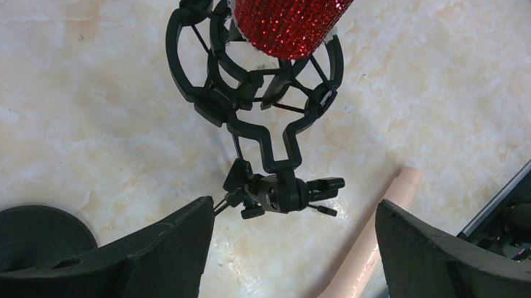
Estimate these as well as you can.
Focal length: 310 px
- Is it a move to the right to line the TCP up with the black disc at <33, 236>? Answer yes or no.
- no
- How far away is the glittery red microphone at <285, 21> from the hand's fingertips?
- 3.2 in in a straight line.
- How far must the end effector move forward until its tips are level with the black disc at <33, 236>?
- 1.8 in in the pointing direction.
